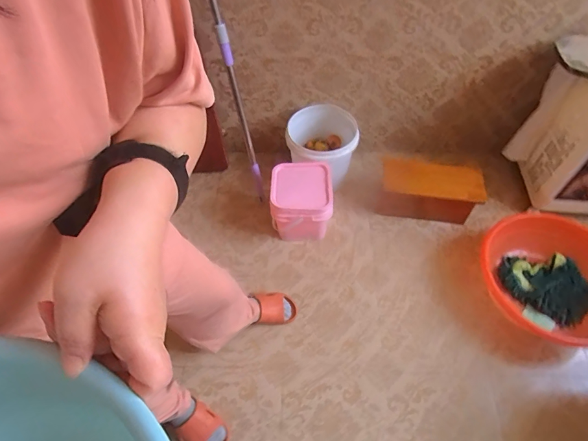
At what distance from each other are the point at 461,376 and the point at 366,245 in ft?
1.66

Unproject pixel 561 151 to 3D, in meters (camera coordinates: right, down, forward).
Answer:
(0.905, -0.233, 1.241)

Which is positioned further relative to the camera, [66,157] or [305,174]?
[305,174]

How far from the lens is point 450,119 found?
1.47m

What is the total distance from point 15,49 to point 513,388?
1.31 metres

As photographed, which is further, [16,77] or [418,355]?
[418,355]

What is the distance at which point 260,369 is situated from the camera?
1115 millimetres

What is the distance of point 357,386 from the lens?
42.45 inches

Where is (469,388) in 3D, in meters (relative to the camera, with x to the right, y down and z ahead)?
(0.511, 0.489, 1.067)

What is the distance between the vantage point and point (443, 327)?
1.17m

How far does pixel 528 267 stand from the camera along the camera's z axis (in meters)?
1.23

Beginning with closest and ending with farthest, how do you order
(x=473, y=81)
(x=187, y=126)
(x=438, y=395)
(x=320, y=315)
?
1. (x=187, y=126)
2. (x=438, y=395)
3. (x=320, y=315)
4. (x=473, y=81)

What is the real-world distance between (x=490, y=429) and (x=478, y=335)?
0.26 m

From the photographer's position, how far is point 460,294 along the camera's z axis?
1.23 meters

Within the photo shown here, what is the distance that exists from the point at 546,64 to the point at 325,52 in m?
0.71

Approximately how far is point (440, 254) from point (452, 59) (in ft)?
2.20

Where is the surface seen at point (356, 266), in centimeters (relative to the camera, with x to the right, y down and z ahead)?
(22.1, 16.4, 130.1)

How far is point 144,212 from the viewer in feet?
0.81

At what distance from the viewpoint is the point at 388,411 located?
1028 mm

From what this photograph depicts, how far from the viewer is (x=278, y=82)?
1355mm

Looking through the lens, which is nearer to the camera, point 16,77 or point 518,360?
point 16,77

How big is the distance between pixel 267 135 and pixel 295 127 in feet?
0.46

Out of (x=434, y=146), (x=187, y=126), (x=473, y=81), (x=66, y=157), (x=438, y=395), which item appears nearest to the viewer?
(x=66, y=157)
